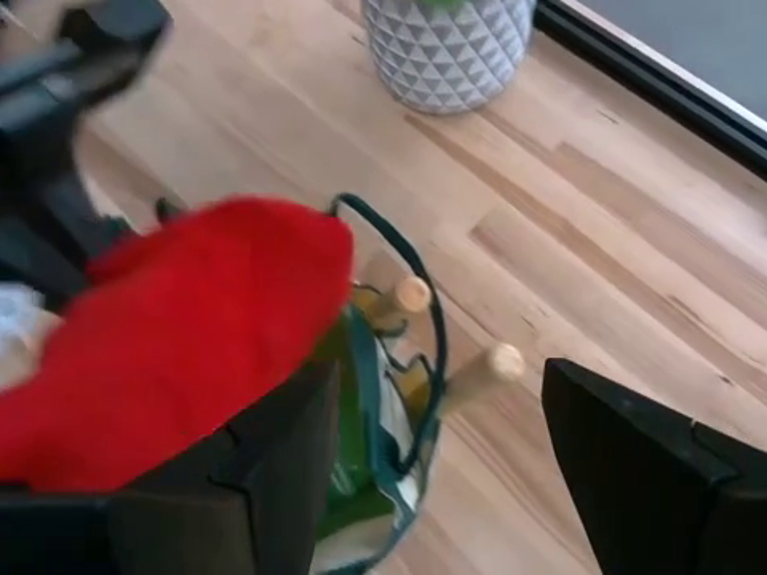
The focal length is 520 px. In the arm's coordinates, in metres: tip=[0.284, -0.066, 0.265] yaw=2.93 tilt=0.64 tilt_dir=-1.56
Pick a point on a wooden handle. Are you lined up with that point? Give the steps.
Wooden handle: pixel (496, 368)
Spot straight below the gripper: (472, 403)
Gap right in the picture ≈ 0.010 m
Gap up in the picture ≈ 0.011 m
Picture right, in the arm's axes = (cos(yaw), sin(yaw)) = (cos(2.93), sin(2.93)) = (-0.978, 0.210)
Picture up, in the arm's axes = (-sin(yaw), cos(yaw)) = (-0.210, -0.978)
Move = gap right * picture right + gap up * picture up = 0.010 * (-0.978, 0.210) + 0.011 * (-0.210, -0.978) = (-0.012, -0.009) m
Target = tip + move = (0.284, -0.066) + (-0.012, -0.009) = (0.272, -0.075) m
Distance to move = sqrt((-0.012)^2 + (-0.009)^2) = 0.015 m
Lined up (within 0.02 m)? 0.015 < 0.02, so yes
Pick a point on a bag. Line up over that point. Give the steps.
Bag: pixel (389, 425)
Spot straight below the gripper: (472, 403)
Gap right in the picture ≈ -0.040 m
Gap up in the picture ≈ -0.010 m
Picture right, in the arm's axes = (cos(yaw), sin(yaw)) = (cos(2.93), sin(2.93)) = (-0.978, 0.210)
Picture up, in the arm's axes = (-sin(yaw), cos(yaw)) = (-0.210, -0.978)
Move = gap right * picture right + gap up * picture up = -0.040 * (-0.978, 0.210) + (-0.010) * (-0.210, -0.978) = (0.041, 0.001) m
Target = tip + move = (0.284, -0.066) + (0.041, 0.001) = (0.325, -0.065) m
Distance to move = sqrt(0.041^2 + 0.001^2) = 0.041 m
Already lined up (within 0.02 m)? 0.041 >= 0.02, so no
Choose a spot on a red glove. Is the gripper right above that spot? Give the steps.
Red glove: pixel (205, 313)
Spot straight below the gripper: (472, 403)
Gap right in the picture ≈ -0.076 m
Gap up in the picture ≈ 0.022 m
Picture right, in the arm's axes = (cos(yaw), sin(yaw)) = (cos(2.93), sin(2.93)) = (-0.978, 0.210)
Picture up, in the arm's axes = (-sin(yaw), cos(yaw)) = (-0.210, -0.978)
Move = gap right * picture right + gap up * picture up = -0.076 * (-0.978, 0.210) + 0.022 * (-0.210, -0.978) = (0.070, -0.037) m
Target = tip + move = (0.284, -0.066) + (0.070, -0.037) = (0.354, -0.103) m
Distance to move = sqrt(0.070^2 + (-0.037)^2) = 0.079 m
Lined up (within 0.02 m)? 0.079 >= 0.02, so no
